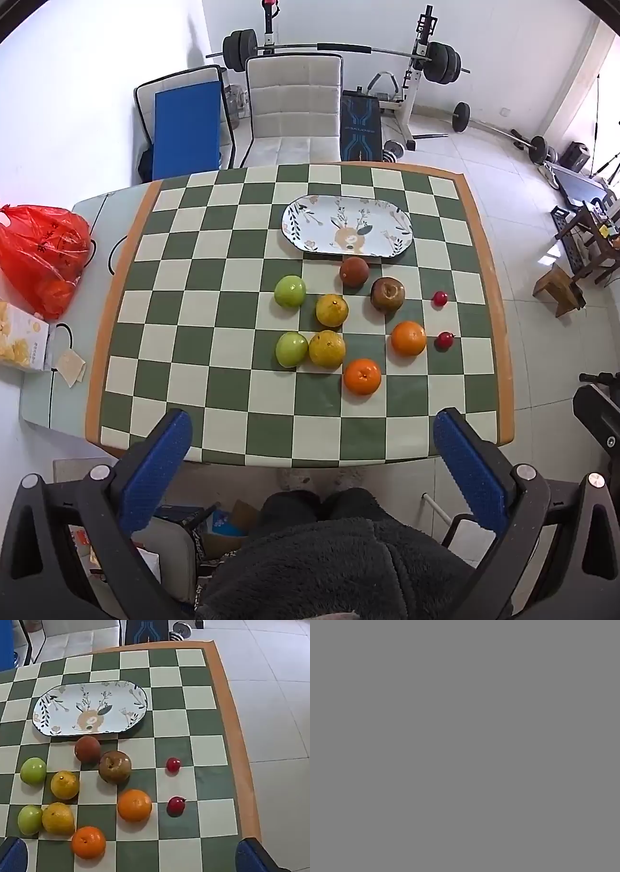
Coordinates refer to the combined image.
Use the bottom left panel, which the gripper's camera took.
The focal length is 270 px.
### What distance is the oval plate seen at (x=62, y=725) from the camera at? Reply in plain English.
The oval plate seen at (x=62, y=725) appears at a camera distance of 621 millimetres.

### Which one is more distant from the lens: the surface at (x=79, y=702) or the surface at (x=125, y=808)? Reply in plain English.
For the surface at (x=79, y=702) versus the surface at (x=125, y=808), the deeper object is the surface at (x=79, y=702).

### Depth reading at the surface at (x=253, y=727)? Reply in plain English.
The depth at the surface at (x=253, y=727) is 1513 millimetres.

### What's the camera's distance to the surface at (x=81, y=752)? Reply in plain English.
The camera is separated from the surface at (x=81, y=752) by 542 millimetres.

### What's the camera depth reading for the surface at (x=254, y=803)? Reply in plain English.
In camera coordinates, the surface at (x=254, y=803) has a depth of 529 millimetres.

